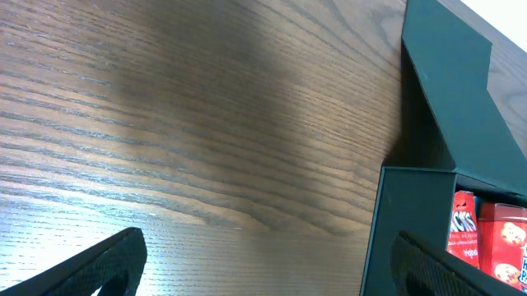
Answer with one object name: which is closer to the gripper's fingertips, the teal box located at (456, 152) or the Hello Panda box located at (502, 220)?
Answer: The teal box
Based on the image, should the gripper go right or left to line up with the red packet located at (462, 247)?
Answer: Right
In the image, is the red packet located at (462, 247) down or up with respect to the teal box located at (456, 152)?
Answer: Down
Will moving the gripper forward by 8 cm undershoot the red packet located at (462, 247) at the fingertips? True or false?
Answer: True
